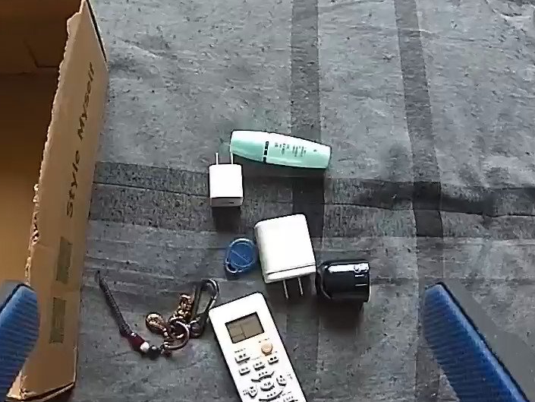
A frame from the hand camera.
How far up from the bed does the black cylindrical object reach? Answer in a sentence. As it sits, the black cylindrical object is 1.2 inches tall.
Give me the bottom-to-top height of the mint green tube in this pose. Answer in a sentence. In this pose, the height of the mint green tube is 0.7 inches.
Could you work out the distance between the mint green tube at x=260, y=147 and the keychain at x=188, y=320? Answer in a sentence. distance from the mint green tube at x=260, y=147 to the keychain at x=188, y=320 is roughly 6.3 inches
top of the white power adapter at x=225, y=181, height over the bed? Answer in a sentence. The top of the white power adapter at x=225, y=181 is 0.7 inches above the bed.
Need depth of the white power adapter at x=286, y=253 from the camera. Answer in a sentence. As far as I can tell, the white power adapter at x=286, y=253 is 14.8 inches from the camera.
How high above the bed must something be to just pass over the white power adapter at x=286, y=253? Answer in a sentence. The top of the white power adapter at x=286, y=253 is 0.6 inches above the bed.
